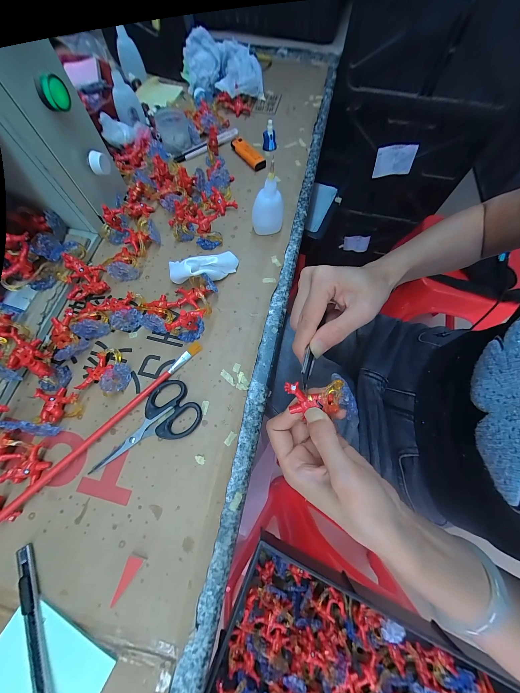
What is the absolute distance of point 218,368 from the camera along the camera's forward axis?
0.298 metres

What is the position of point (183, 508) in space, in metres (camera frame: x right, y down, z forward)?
(-0.079, 0.165, 0.246)

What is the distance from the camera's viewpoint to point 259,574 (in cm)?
41.2

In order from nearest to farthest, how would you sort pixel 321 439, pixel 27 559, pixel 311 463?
1. pixel 321 439
2. pixel 311 463
3. pixel 27 559

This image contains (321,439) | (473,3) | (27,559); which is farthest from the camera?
(473,3)

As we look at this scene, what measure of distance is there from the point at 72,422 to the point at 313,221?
2.420 feet

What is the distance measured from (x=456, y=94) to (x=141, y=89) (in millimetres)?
719

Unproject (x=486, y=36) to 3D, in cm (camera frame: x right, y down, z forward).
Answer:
(44.1, -60.3, 46.8)

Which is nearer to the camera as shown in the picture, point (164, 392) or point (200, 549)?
point (200, 549)

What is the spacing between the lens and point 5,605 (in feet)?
0.716

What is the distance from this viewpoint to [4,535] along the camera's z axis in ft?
0.782

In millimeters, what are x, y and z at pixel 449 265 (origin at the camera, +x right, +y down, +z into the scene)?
(241, -103, 306)

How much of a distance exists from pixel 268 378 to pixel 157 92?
687mm

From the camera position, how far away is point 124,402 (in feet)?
0.934

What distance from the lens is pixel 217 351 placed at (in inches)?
12.07

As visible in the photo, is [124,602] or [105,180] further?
[105,180]

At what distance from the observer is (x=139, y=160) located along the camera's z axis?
1.318 ft

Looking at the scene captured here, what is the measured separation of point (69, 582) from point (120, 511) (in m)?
0.068

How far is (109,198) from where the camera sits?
0.360 metres

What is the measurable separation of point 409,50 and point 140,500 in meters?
0.870

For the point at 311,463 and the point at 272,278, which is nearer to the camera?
the point at 311,463

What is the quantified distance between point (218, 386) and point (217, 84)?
0.640 metres

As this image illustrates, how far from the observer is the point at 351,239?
100.5 centimetres
